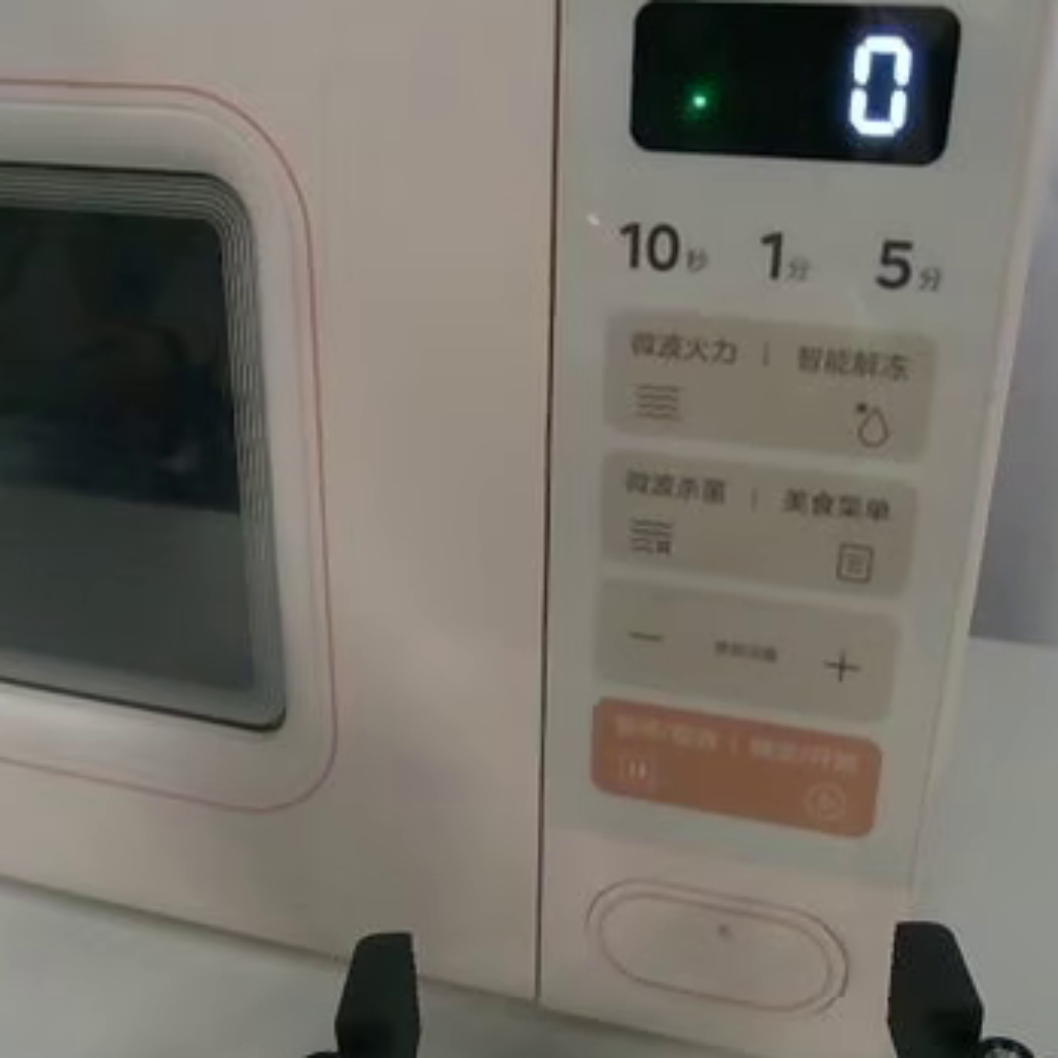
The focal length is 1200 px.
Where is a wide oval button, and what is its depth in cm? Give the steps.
Location: (719, 950)
Edges: (592, 921), (847, 976)
Apparent size = √((847 - 592)² + (976 - 921)²) = 261 px
Real size ≈ 5.7 cm
Depth = focal length · real size / apparent size = 1200 · 5.7 / 261 = 26.2 cm
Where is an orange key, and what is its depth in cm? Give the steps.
Location: (737, 764)
Edges: (595, 741), (876, 792)
Apparent size = √((876 - 595)² + (792 - 741)²) = 286 px
Real size ≈ 5.8 cm
Depth = focal length · real size / apparent size = 1200 · 5.8 / 286 = 24.3 cm
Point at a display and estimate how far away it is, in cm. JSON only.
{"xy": [858, 86], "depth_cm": 19.4}
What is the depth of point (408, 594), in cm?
25.3
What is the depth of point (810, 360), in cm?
21.2
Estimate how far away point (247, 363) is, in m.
0.247
